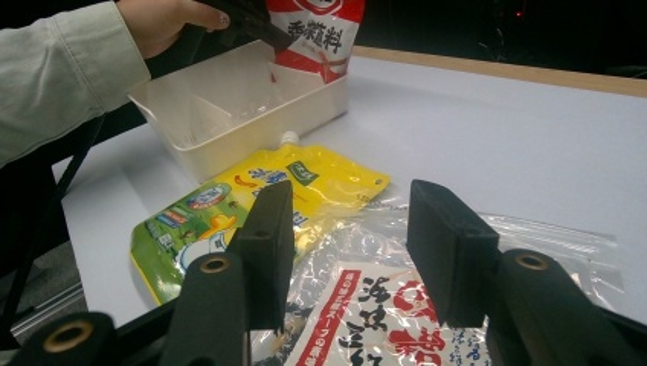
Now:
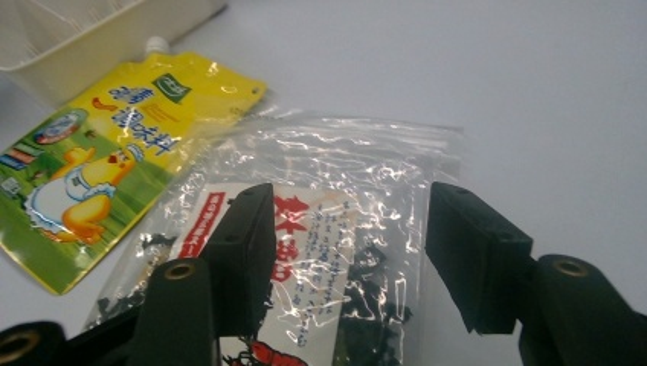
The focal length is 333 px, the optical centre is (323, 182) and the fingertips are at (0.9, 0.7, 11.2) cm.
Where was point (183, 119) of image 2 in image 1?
[312, 200]
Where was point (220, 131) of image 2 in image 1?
[348, 214]
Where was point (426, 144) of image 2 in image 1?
[573, 247]
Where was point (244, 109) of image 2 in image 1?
[370, 196]
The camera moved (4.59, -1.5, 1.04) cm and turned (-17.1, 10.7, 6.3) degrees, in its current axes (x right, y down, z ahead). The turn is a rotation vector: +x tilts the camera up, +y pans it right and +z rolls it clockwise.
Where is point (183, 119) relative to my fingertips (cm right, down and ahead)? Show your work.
Same point in image 1: (312, 200)
Lens distortion: small
With the camera's turn undone = (312, 200) rotated by (17.1, -10.7, -6.3) degrees = (243, 103)
Parallax in x = 243 - 183 = 60 px
Pixels from centre = 243 - 323 = -80 px
Depth = (focal length · move right - pixels from centre · move ahead) / parallax = (333 · 4.59 - (-80) · 1.04) / 60 = (1528.47 - (-83.2)) / 60 = 1611.67 / 60 = 26.9 cm
Right of the camera = (x - centre x) · depth / focal length = (183 - 323) · 26.9 / 333 = -11.3 cm
Down from the camera = (y - centre y) · depth / focal length = (119 - 182) · 26.9 / 333 = -5.1 cm
Offset = (right, down, depth) - fingertips = (-11.3, -5.1, 26.9) - (0.9, 0.7, 11.2) = (-12.2, -5.8, 15.7) cm
Between the fingers? no
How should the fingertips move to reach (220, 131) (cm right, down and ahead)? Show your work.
Same point in image 1: (348, 214)
Lens distortion: small
With the camera's turn undone = (348, 214) rotated by (17.1, -10.7, -6.3) degrees = (283, 114)
Parallax in x = 283 - 220 = 63 px
Pixels from centre = 283 - 323 = -40 px
Depth = (focal length · move right - pixels from centre · move ahead) / parallax = (333 · 4.59 - (-40) · 1.04) / 63 = (1528.47 - (-41.6)) / 63 = 1570.07 / 63 = 24.9 cm
Right of the camera = (x - centre x) · depth / focal length = (220 - 323) · 24.9 / 333 = -7.7 cm
Down from the camera = (y - centre y) · depth / focal length = (131 - 182) · 24.9 / 333 = -3.8 cm
Offset = (right, down, depth) - fingertips = (-7.7, -3.8, 24.9) - (0.9, 0.7, 11.2) = (-8.6, -4.5, 13.7) cm
Between the fingers? no
